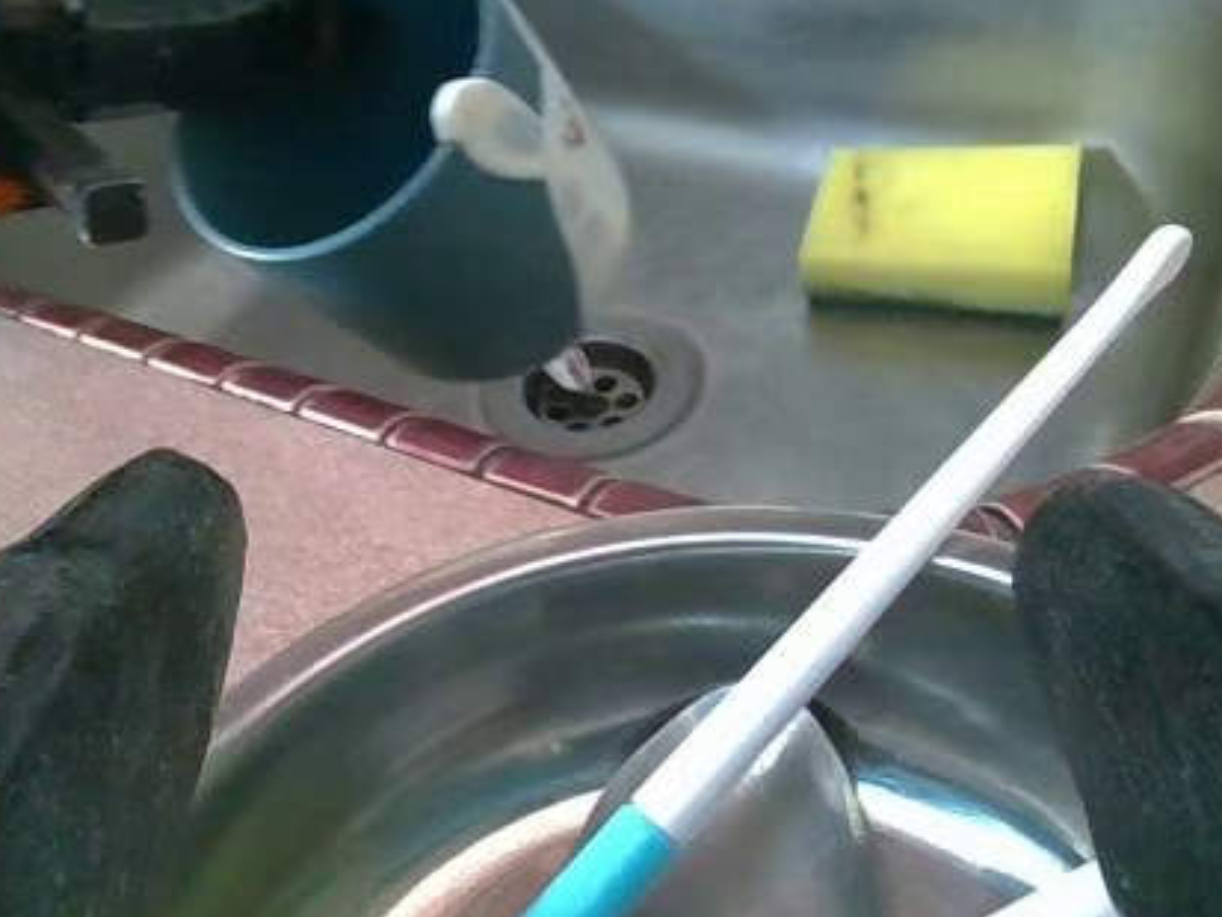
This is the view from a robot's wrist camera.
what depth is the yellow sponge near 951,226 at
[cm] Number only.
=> 42.9
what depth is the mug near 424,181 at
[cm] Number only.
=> 22.8
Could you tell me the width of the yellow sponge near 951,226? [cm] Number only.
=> 9.1
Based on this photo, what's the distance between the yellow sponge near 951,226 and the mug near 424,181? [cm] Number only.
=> 26.7
